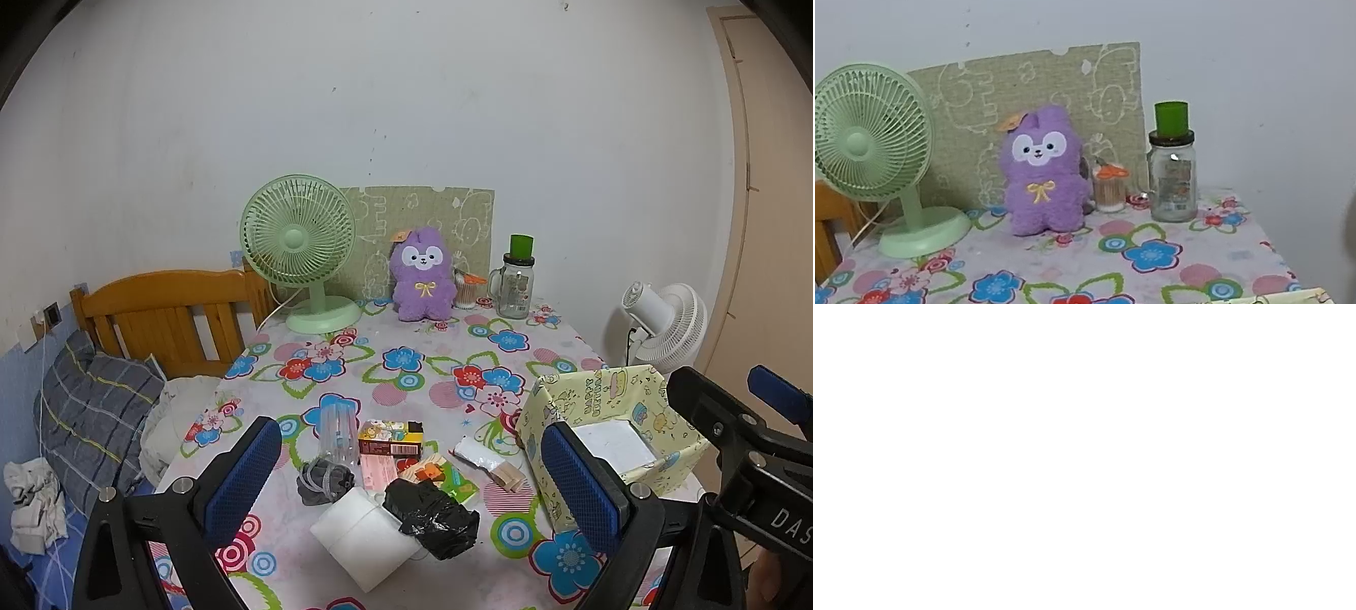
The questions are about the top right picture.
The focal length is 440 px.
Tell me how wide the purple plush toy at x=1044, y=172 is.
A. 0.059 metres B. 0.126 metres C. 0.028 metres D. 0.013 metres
B

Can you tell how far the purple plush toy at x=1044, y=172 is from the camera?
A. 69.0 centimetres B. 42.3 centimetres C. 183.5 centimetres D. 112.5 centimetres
A

